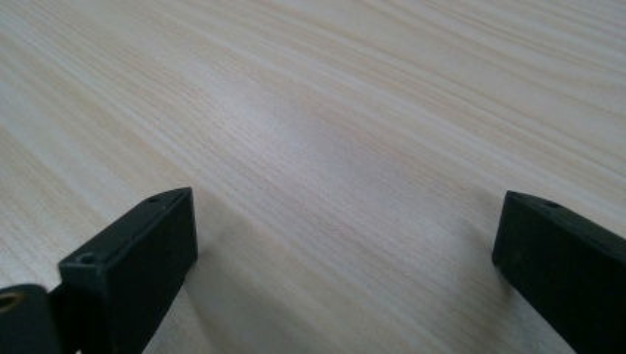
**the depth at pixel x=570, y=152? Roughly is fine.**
It's roughly 12 centimetres from the lens.

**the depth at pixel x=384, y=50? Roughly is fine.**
It's roughly 14 centimetres from the lens.

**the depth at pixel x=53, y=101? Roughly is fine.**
It's roughly 13 centimetres from the lens.

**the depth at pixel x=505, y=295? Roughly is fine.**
It's roughly 10 centimetres from the lens.

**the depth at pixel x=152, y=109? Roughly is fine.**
It's roughly 13 centimetres from the lens.

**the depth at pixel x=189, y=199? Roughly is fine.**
It's roughly 8 centimetres from the lens.

